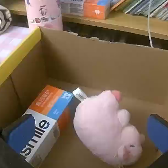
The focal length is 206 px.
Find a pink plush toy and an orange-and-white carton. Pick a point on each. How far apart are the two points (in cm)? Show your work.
Pink plush toy: pixel (108, 127), depth ≈ 25.4 cm
Orange-and-white carton: pixel (45, 121), depth ≈ 28.7 cm
Difference across the image ≈ 8.8 cm
Depth difference = 28.7 - 25.4 = 3.3 cm
Distance = √(difference across the image² + depth difference²) = √(8.8² + 3.3²) = 9.4 cm
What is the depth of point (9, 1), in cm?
63.0
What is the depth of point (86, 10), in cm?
51.7
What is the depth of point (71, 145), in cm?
30.0
